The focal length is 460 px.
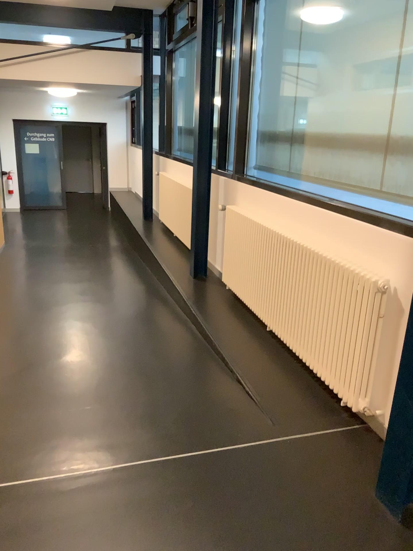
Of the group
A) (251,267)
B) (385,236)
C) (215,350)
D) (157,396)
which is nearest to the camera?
(385,236)

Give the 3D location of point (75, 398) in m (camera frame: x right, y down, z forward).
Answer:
(-0.77, 0.76, 2.73)

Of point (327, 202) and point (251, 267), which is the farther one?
point (251, 267)

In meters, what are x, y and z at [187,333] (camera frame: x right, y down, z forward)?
(-0.16, 0.54, 3.85)

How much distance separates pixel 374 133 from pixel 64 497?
248cm

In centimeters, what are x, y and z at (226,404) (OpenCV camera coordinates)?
(12, 79, 269)

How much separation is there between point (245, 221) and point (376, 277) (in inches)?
67.8

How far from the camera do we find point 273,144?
398 centimetres

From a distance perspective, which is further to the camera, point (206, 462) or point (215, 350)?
point (215, 350)

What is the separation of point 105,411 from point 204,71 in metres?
3.28

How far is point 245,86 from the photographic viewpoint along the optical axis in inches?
164

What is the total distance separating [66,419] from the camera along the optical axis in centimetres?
249

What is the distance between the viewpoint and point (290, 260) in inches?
121

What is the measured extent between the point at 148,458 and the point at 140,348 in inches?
54.0

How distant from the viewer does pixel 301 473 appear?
2.14m

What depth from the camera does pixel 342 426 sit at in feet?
8.18

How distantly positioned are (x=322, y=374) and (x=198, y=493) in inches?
42.3

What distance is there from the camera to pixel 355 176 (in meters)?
2.89

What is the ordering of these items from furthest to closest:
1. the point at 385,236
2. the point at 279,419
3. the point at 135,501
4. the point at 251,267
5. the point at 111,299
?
the point at 111,299
the point at 251,267
the point at 279,419
the point at 385,236
the point at 135,501

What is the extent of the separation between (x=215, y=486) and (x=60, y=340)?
203cm

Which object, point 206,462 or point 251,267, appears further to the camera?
point 251,267

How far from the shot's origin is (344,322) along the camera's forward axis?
2.50m

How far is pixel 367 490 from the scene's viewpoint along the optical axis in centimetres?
205
